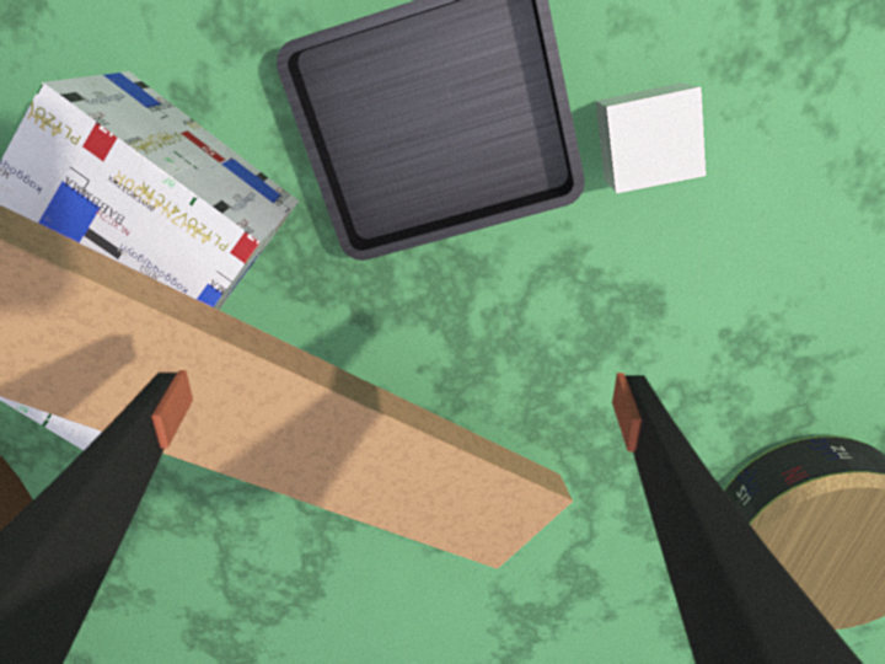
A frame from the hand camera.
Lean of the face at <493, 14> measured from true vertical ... 90°
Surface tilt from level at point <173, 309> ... 90°
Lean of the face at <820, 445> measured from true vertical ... 0°
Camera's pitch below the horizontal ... 66°
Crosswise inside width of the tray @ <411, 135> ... 7cm
